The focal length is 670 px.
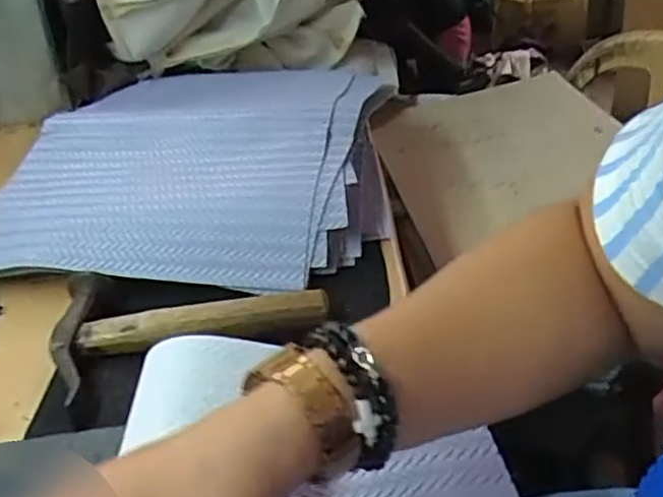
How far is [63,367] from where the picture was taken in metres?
0.46

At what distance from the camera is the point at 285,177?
59.1cm

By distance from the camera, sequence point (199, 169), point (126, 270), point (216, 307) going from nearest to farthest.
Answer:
point (216, 307), point (126, 270), point (199, 169)

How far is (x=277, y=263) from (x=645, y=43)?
0.66 meters

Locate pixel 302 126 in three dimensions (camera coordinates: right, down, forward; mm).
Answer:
(-28, -119, 649)

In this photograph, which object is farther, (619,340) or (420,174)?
(420,174)

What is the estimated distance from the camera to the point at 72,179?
62.7 centimetres

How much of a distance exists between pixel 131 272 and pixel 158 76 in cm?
38.5

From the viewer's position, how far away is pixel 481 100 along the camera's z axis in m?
0.92

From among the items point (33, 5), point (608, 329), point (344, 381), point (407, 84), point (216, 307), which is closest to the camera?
point (344, 381)

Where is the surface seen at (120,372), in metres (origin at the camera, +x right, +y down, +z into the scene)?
(-0.151, 0.088, 0.481)

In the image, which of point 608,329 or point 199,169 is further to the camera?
point 199,169

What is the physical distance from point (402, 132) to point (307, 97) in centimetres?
23.2

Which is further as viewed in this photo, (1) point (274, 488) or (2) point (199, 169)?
(2) point (199, 169)

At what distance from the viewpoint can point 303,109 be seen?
680 millimetres

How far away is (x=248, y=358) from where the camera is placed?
0.37m

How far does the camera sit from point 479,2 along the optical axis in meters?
1.34

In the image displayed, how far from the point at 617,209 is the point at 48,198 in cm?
49.4

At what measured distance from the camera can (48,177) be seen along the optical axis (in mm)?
634

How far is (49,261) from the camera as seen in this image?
546mm

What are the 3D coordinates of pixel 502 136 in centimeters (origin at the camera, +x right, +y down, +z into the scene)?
(22.0, -14.4, 86.5)

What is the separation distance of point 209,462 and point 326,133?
17.32 inches

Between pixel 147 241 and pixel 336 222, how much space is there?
0.16 metres
